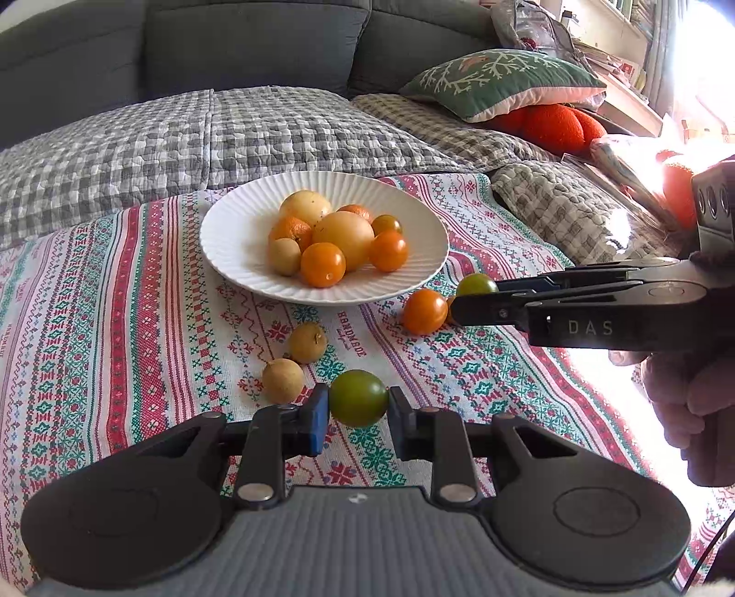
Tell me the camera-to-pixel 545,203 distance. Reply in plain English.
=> Looking through the camera, pixel 545,203 is about 16.2 inches away.
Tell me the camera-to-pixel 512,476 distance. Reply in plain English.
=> Looking through the camera, pixel 512,476 is about 2.7 inches away.
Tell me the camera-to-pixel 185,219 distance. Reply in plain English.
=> Looking through the camera, pixel 185,219 is about 12.6 inches away.
